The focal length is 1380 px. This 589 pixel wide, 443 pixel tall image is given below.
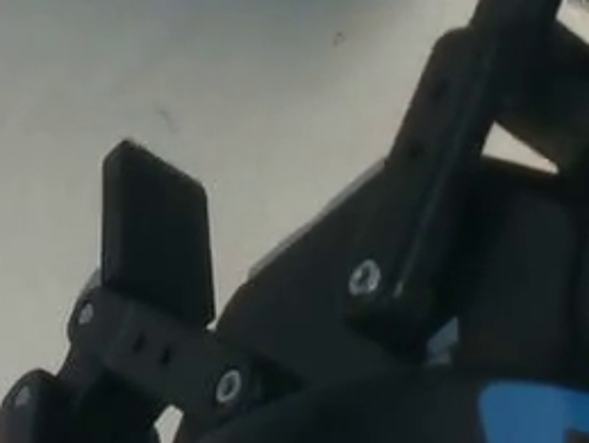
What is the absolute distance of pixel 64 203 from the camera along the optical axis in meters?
0.546

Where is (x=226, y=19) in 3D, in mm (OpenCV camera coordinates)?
(-27, -80, 542)

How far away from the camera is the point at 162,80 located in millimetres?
541

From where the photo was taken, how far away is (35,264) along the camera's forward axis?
0.551 meters

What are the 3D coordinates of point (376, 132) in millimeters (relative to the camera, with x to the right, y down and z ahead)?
(34, -37, 589)

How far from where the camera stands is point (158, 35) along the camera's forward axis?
1.749ft

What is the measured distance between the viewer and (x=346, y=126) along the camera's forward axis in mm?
582

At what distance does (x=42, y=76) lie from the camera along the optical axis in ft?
1.709

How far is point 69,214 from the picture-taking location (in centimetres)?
54.8

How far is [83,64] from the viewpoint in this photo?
52.5cm

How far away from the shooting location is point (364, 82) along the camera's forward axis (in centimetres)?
57.7
